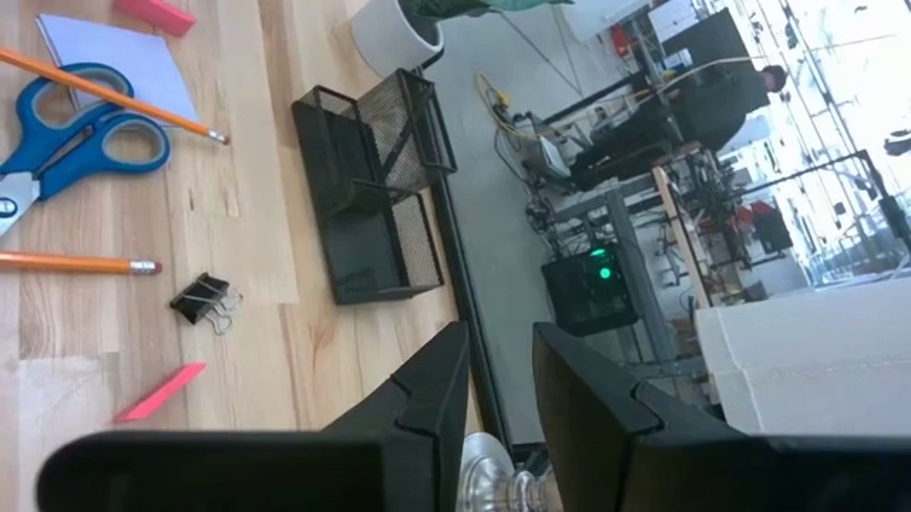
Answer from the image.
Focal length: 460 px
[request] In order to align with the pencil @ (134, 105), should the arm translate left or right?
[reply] left
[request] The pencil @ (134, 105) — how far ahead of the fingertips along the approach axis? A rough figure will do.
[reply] 9 in
